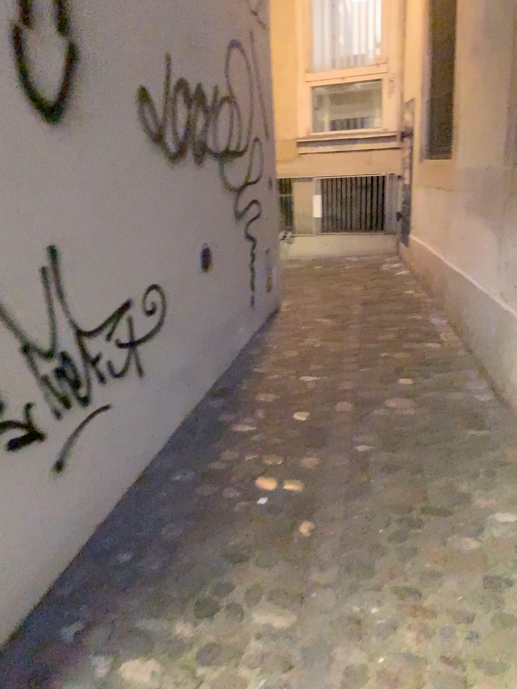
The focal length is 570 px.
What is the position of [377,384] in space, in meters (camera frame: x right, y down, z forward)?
(0.61, 0.25, 2.93)

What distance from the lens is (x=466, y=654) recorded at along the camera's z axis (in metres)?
1.47

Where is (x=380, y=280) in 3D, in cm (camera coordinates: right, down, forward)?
(103, -48, 483)

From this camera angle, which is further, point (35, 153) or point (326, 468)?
point (326, 468)

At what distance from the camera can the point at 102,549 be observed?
1.89 meters

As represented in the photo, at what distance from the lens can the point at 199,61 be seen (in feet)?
8.70

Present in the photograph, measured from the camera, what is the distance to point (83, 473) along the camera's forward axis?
190 centimetres

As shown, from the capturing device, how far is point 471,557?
1778 mm

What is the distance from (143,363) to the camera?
7.45 ft

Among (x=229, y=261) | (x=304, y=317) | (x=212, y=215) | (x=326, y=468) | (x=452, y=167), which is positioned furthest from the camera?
(x=304, y=317)

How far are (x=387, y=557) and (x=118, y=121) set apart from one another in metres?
1.72

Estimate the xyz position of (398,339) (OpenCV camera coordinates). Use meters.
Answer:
(0.86, 0.01, 3.48)

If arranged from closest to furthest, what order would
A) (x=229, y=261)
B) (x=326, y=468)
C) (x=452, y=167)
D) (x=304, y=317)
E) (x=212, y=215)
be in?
1. (x=326, y=468)
2. (x=212, y=215)
3. (x=229, y=261)
4. (x=452, y=167)
5. (x=304, y=317)

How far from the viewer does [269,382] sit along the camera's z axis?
9.93 ft

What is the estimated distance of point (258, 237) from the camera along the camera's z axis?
3.67 m

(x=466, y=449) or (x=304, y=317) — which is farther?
(x=304, y=317)

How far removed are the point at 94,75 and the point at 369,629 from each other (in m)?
1.87

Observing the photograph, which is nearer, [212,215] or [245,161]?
[212,215]

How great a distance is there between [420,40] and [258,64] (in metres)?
1.77

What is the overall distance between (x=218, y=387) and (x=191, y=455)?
0.63m

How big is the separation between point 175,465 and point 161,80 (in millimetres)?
1551

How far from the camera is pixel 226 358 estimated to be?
3201mm

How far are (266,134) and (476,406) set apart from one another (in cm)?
222
